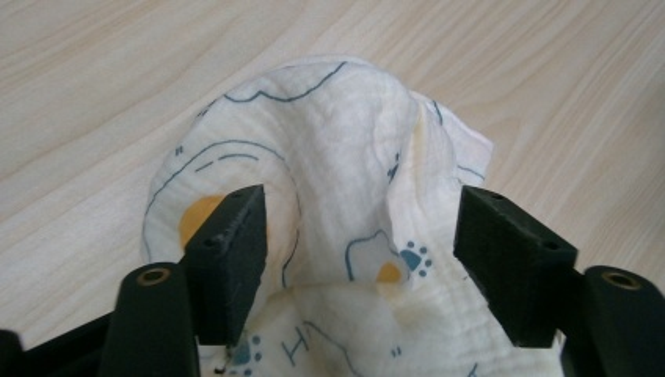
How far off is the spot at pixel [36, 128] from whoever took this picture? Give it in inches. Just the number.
5.6
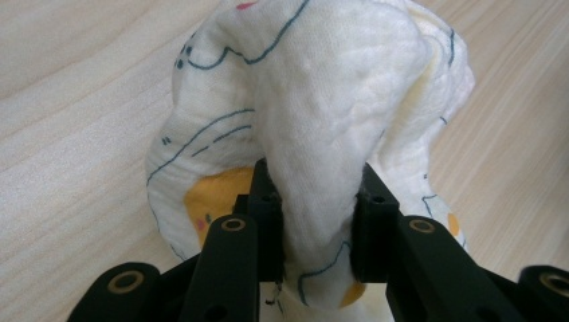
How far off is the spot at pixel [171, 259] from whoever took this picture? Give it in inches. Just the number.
4.4
